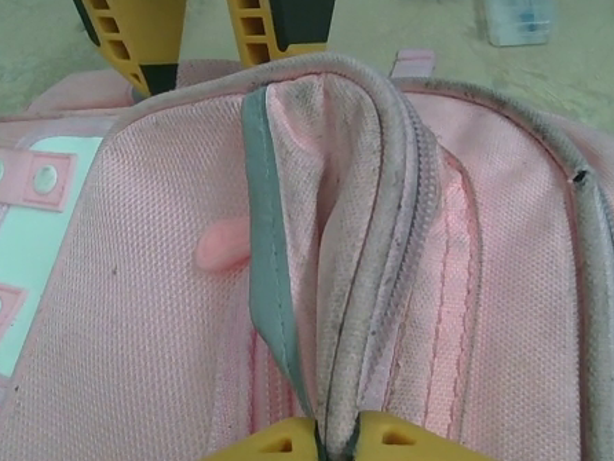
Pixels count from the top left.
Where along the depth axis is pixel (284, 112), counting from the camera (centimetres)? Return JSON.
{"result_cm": 13.0}
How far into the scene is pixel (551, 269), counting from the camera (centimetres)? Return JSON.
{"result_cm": 11.1}
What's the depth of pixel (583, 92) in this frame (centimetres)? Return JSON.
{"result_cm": 33.2}
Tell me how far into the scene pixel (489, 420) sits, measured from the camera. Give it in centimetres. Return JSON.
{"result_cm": 10.0}
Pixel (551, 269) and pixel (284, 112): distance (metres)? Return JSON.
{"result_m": 0.070}
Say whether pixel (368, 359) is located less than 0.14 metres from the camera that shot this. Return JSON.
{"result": true}
